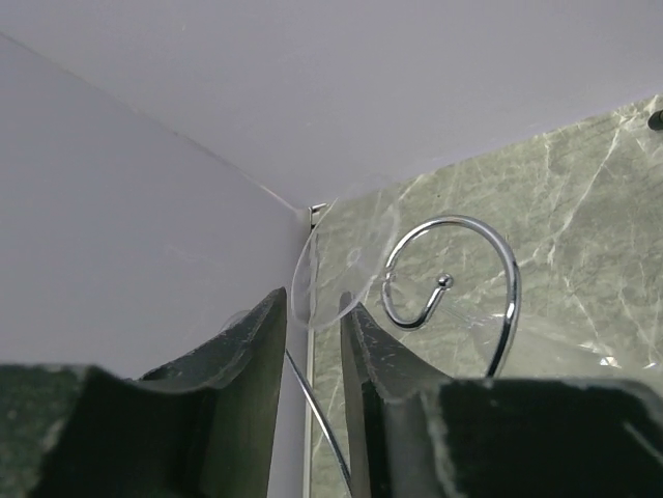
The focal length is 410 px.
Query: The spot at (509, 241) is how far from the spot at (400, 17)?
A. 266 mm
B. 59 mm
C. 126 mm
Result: A. 266 mm
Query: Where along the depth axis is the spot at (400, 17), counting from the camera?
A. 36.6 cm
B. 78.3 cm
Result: A. 36.6 cm
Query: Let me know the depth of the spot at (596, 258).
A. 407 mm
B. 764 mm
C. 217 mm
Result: A. 407 mm
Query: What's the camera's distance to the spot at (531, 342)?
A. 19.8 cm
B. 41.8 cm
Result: B. 41.8 cm
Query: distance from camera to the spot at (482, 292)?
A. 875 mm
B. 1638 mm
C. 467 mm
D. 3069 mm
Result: C. 467 mm
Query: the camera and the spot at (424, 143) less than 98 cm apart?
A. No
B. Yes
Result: B. Yes
